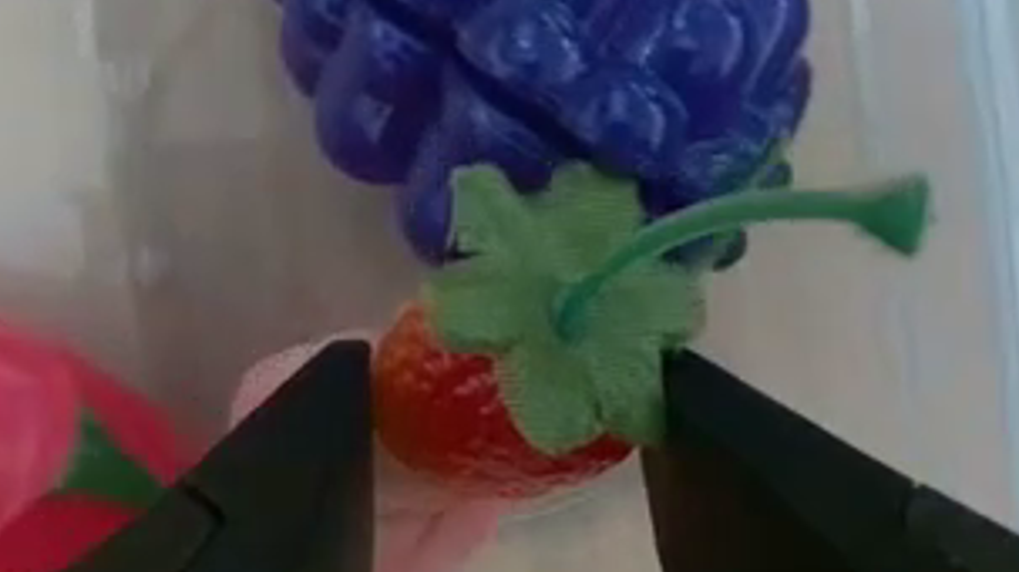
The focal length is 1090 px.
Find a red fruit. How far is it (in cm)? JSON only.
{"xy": [442, 418], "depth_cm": 9.6}
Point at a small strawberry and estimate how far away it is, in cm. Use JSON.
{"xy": [519, 358], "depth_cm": 9.2}
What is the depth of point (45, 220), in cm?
13.5
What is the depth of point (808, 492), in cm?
7.3
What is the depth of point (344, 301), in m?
0.143
